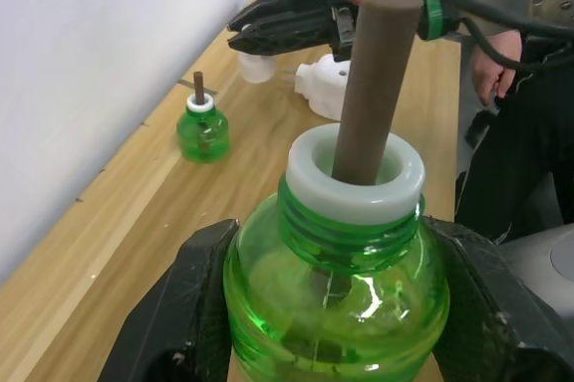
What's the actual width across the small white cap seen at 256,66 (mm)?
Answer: Edge to edge, the small white cap seen at 256,66 spans 28 mm.
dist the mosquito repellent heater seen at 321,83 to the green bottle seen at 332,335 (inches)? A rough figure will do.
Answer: Straight-line distance, the mosquito repellent heater seen at 321,83 to the green bottle seen at 332,335: 13 in.
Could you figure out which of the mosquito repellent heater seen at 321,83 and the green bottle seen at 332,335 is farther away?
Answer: Between the mosquito repellent heater seen at 321,83 and the green bottle seen at 332,335, the greater distance from the camera belongs to the mosquito repellent heater.
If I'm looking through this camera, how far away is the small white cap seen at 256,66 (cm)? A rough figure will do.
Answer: The estimated depth of the small white cap seen at 256,66 from the camera is 30 cm.
